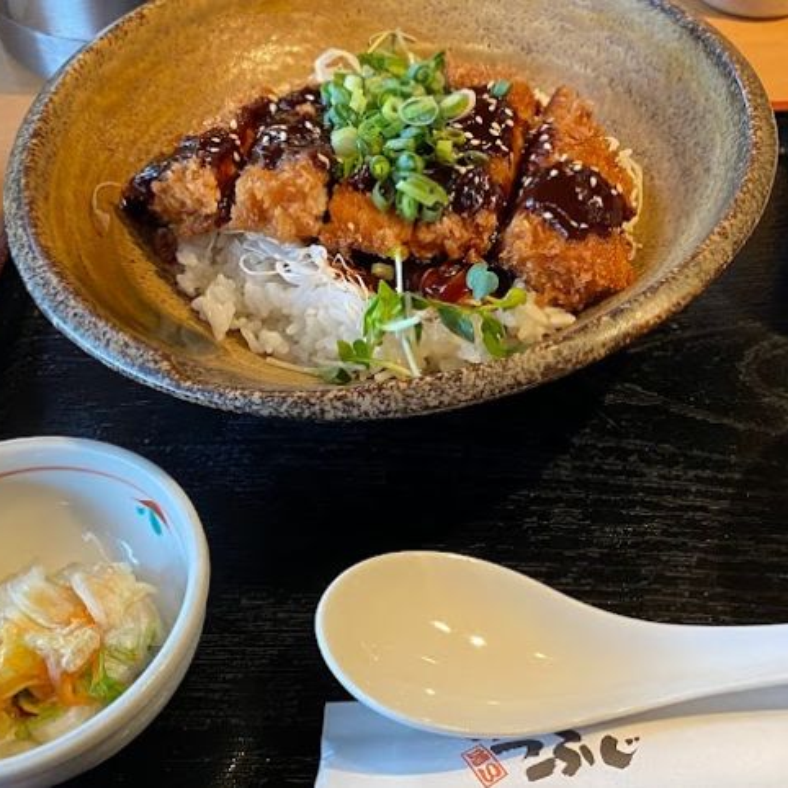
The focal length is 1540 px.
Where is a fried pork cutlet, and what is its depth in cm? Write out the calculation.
Location: (571, 211)
Edge pixels: (571, 90), (571, 311)
Size in the image = 311 - 90 = 221 px
Physical size ≈ 6.3 cm
Depth = focal length × physical size / size in the image = 1540 × 6.3 / 221 = 43.9 cm
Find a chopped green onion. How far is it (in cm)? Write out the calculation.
Location: (398, 126)
Edge pixels: (373, 40), (430, 221)
Size in the image = √((430 - 373)² + (221 - 40)²) = 190 px
Physical size ≈ 5.6 cm
Depth = focal length × physical size / size in the image = 1540 × 5.6 / 190 = 45.4 cm
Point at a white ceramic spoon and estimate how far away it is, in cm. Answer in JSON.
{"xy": [591, 651], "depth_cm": 37.4}
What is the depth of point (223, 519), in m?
0.407
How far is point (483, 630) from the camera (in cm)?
37.5
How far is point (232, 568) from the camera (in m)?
0.397
